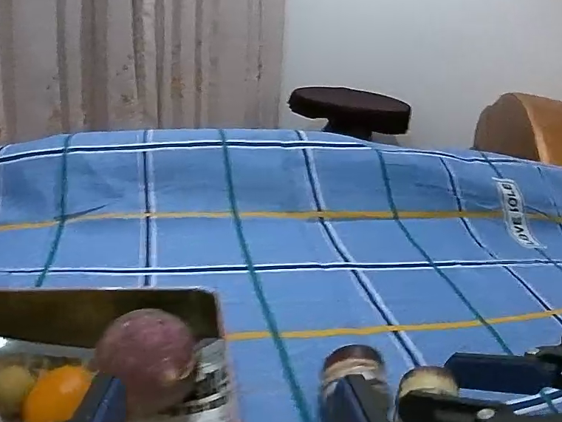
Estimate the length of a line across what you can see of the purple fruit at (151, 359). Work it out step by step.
Actual size ≈ 4.8 cm
Edge pixels: (119, 317), (182, 400)
Size in the image = √((182 - 119)² + (400 - 317)²) = 104 px
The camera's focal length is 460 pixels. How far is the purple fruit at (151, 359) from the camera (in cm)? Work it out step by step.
Depth = focal length × actual size / size in the image = 460 × 4.8 / 104 = 21.2 cm
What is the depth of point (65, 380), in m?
0.193
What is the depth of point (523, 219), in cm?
42.9
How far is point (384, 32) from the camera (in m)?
2.227
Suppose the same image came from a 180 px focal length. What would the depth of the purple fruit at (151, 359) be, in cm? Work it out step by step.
Depth = focal length × actual size / size in the image = 180 × 4.8 / 104 = 8.3 cm
